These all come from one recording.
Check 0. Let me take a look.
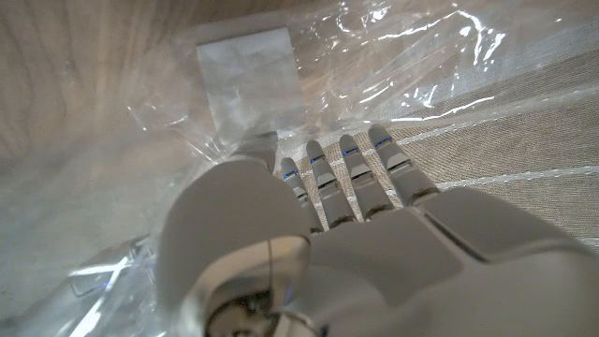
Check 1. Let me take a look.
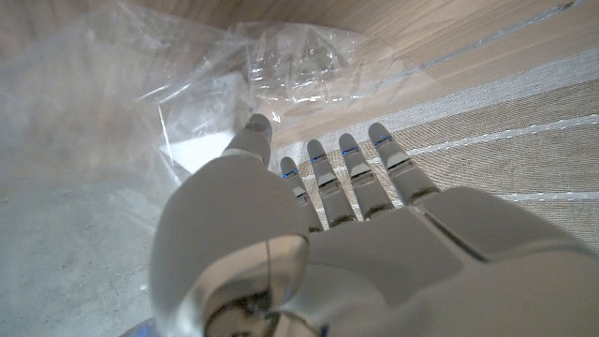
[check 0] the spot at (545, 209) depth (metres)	0.339
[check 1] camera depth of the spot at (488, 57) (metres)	0.232
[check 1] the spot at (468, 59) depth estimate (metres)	0.226
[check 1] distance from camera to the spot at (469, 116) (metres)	0.387
